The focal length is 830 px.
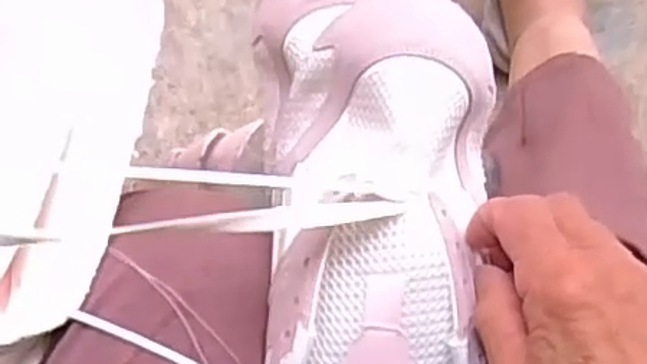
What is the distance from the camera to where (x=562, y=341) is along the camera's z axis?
292 mm

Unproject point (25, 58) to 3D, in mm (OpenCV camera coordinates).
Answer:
(-153, -63, 442)

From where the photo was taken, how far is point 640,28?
31.91 inches

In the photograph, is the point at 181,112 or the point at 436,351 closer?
the point at 436,351

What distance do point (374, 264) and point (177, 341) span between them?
9.0cm

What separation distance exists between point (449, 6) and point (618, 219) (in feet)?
0.537

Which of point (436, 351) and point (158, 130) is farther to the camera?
point (158, 130)

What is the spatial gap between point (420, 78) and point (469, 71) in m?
0.023

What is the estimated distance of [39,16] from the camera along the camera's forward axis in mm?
433

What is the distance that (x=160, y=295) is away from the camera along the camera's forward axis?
35.8 cm

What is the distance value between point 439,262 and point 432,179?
37 millimetres

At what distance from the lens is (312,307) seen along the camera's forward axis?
337 millimetres

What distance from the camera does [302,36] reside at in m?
0.377

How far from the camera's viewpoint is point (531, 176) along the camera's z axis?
450 mm

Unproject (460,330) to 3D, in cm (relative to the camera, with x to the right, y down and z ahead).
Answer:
(5.7, 6.1, 33.9)

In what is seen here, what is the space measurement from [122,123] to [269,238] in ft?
0.285

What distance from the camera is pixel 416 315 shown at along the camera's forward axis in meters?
0.340

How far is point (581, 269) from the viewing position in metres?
0.300

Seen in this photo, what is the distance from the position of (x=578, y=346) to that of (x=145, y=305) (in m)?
0.180

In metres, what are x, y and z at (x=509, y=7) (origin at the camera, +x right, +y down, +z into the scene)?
(0.159, -0.148, 0.711)
